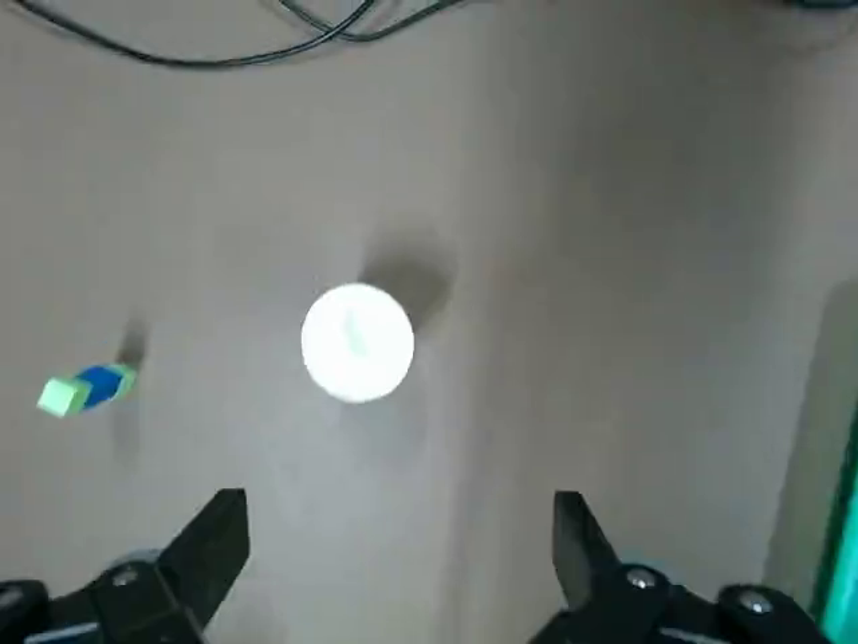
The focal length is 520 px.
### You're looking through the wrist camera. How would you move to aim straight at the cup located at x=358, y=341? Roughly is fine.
left: 4 centimeters, then up: 2 centimeters

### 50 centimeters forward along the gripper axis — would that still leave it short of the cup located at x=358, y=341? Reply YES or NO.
NO

